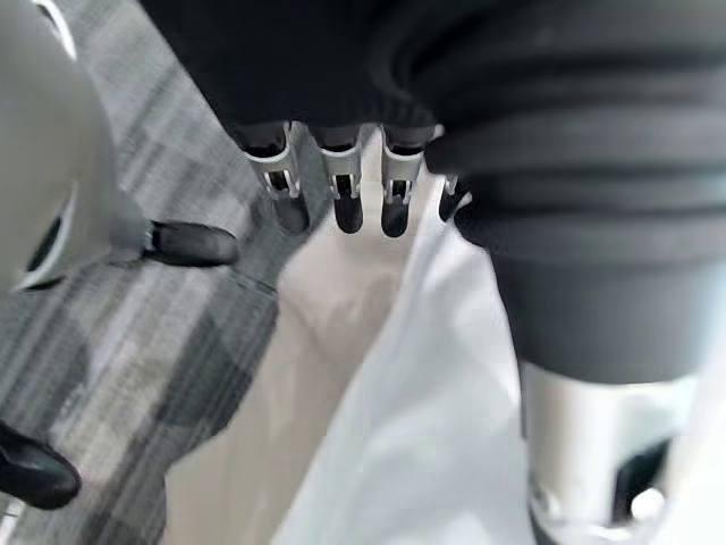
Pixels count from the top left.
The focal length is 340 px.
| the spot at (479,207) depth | 0.063m. |
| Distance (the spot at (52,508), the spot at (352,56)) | 0.813m. |
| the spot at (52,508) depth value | 0.545m. |
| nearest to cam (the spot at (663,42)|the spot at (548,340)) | The spot at (663,42). |
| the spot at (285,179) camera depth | 0.140m. |
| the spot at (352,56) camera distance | 0.062m. |
